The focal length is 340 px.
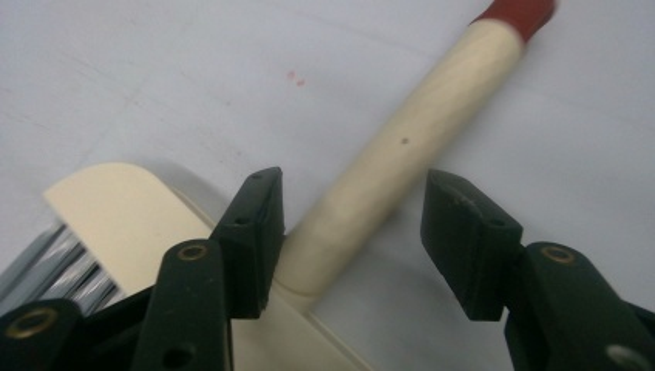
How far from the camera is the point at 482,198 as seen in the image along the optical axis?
80 mm

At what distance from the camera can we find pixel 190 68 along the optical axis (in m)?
0.15

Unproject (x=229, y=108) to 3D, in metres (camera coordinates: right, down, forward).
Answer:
(-0.042, -0.033, 0.143)

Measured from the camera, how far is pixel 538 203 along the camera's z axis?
0.12m

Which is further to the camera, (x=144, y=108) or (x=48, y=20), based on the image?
(x=48, y=20)

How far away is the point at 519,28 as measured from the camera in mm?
128

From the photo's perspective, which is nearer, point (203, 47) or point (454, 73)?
point (454, 73)

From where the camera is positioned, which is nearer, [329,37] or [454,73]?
[454,73]

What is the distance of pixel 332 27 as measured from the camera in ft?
0.50

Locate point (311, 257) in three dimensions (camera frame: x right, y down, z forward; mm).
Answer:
(-5, 25, 115)

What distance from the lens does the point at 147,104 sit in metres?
0.15

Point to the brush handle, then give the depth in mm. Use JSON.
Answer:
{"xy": [402, 155], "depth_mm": 121}

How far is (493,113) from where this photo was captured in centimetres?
13.3

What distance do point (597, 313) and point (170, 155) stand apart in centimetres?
14.1

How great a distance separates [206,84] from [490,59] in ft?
0.38

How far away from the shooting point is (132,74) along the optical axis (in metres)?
0.15

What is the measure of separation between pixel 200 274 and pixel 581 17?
0.593 feet
